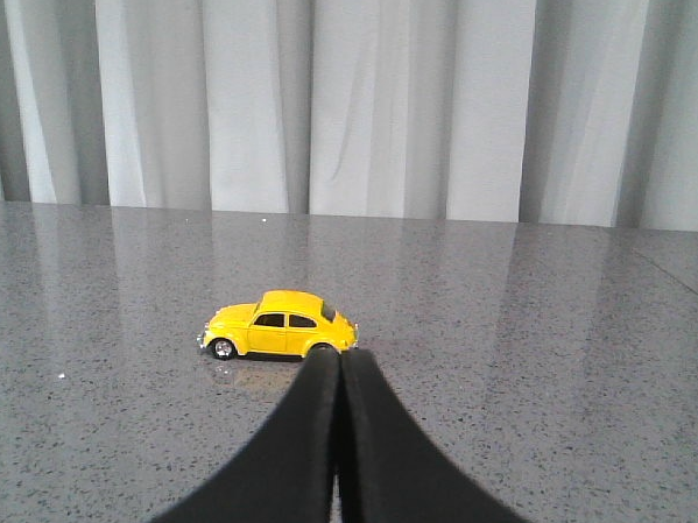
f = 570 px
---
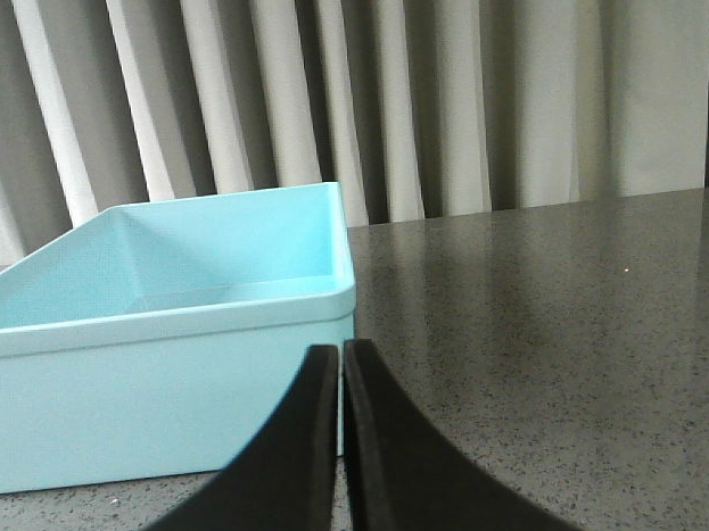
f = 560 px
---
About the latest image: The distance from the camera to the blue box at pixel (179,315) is 0.28 m.
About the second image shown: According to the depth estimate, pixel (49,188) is 0.81 m from the camera.
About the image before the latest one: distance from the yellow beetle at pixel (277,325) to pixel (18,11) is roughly 0.54 m
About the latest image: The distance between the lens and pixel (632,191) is 0.77 m.
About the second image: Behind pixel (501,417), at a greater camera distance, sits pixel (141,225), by 0.23 m.
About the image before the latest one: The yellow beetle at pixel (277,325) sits 0.39 m from the camera.
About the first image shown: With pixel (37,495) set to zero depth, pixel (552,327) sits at 0.20 m.
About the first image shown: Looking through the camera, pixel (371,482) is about 0.07 m away.
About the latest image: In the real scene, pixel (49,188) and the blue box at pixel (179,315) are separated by 0.66 m, point to point.
